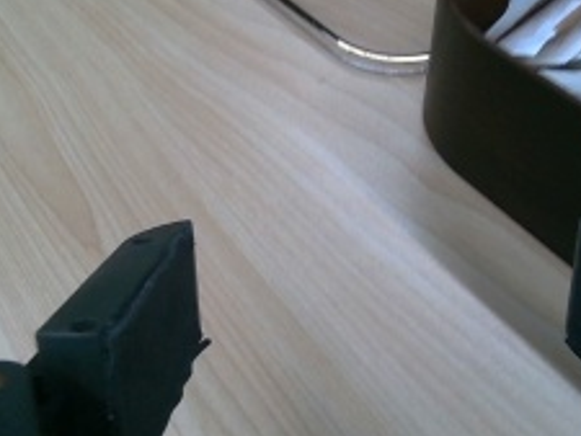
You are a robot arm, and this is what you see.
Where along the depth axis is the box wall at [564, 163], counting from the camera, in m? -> 0.155 meters.
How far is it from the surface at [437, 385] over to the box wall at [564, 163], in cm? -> 7.5 centimeters.
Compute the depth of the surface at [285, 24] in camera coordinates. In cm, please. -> 26.0 centimeters.
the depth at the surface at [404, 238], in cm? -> 19.4 centimeters.
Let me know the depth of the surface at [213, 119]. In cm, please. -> 23.2 centimeters.
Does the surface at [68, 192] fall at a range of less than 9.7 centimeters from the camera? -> No.
